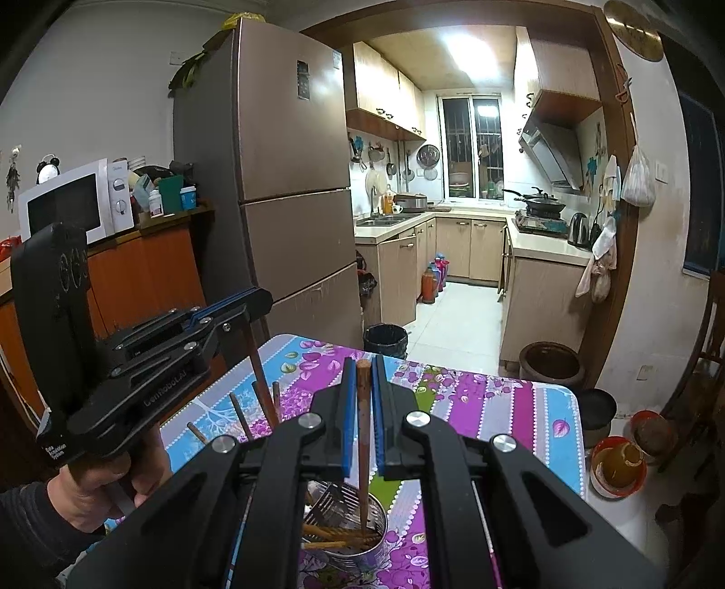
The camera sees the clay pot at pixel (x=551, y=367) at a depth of 127.1 centimeters.
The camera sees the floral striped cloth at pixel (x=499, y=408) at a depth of 45.3 centimeters.
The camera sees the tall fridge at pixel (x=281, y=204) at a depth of 86.7 centimeters.
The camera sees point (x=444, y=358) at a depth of 181.0 centimeters.
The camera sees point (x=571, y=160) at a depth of 134.8 centimeters.
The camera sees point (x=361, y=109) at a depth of 157.9 centimeters.
